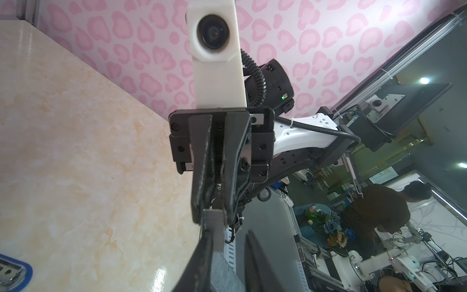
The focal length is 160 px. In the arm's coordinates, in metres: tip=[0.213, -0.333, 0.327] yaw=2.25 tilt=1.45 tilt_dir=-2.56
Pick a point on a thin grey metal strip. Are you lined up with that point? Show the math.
Thin grey metal strip: at (214, 235)
Where the gripper would land if it went straight down: below the image
Gap right in the image ≈ -0.009 m
Gap up in the image ≈ 0.000 m
Image right, in the arm's axes = (cos(yaw), sin(yaw)) = (cos(2.25), sin(2.25)) = (-0.628, 0.778)
Image up, in the arm's axes = (-sin(yaw), cos(yaw)) = (-0.778, -0.628)
Move = gap right × image right + gap up × image up = -0.009 × (-0.628, 0.778) + 0.000 × (-0.778, -0.628) = (0.006, -0.007) m
Target = tip + move = (0.213, -0.333) + (0.006, -0.007) = (0.219, -0.340) m
Length of the move = √(0.006² + (-0.007)²) = 0.009 m
Lined up (within 0.02 m)? 0.009 < 0.02, so yes
